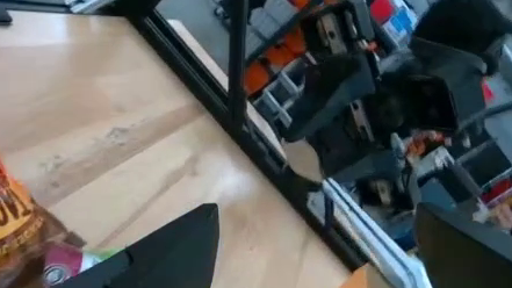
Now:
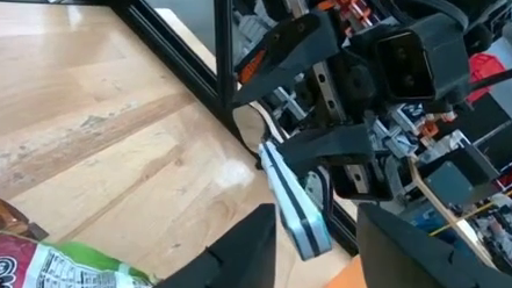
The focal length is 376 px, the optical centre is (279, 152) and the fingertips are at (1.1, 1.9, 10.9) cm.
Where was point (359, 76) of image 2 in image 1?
[390, 107]
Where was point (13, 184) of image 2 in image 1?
[50, 192]
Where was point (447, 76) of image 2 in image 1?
[467, 112]
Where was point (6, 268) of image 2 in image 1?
[60, 276]
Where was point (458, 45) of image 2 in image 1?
[476, 87]
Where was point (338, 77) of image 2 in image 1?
[369, 106]
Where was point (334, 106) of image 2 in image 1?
[366, 131]
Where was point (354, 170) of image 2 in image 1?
[381, 182]
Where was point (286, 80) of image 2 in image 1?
[331, 114]
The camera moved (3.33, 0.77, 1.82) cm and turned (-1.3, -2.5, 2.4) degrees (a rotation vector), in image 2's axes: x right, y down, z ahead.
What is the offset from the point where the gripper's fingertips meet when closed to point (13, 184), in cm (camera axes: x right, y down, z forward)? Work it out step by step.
In image 1: (50, 192)
Lens distortion: small
Without the rotation = (50, 192) rotated by (1.3, 2.5, -2.4) degrees = (74, 191)
Disparity in x = 74 − 13 = 61 px
Pixels from centre = 74 − 279 = -205 px
Depth = (focal length × move right − pixels from centre × move ahead) / disparity = (376 × 3.33 − (-205) × 1.82) / 61 = (1252.08 − (-373.1)) / 61 = 1625.18 / 61 = 26.6 cm
Right of the camera ≈ -19.1 cm
Down from the camera ≈ 2.3 cm
From the fingertips = (right, down, depth) − fingertips = (-19.1, 2.3, 26.6) − (1.1, 1.9, 10.9) = (-20.2, 0.4, 15.7) cm
Between the fingers? no
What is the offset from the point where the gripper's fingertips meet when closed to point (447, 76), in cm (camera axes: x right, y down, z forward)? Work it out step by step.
In image 1: (467, 112)
Lens distortion: small
Without the rotation = (467, 112) rotated by (1.3, 2.5, -2.4) degrees = (486, 94)
Disparity in x = 486 − 447 = 39 px
Pixels from centre = 486 − 279 = 207 px
Depth = (focal length × move right − pixels from centre × move ahead) / disparity = (376 × 3.33 − 207 × 1.82) / 39 = (1252.08 − 376.74) / 39 = 875.34 / 39 = 22.4 cm
Right of the camera = (x − centre x) × depth / focal length = (447 − 279) × 22.4 / 376 = 10.0 cm
Down from the camera = (y − centre y) × depth / focal length = (76 − 152) × 22.4 / 376 = -4.5 cm
From the fingertips = (right, down, depth) − fingertips = (10.0, -4.5, 22.4) − (1.1, 1.9, 10.9) = (8.9, -6.4, 11.5) cm
Between the fingers? no
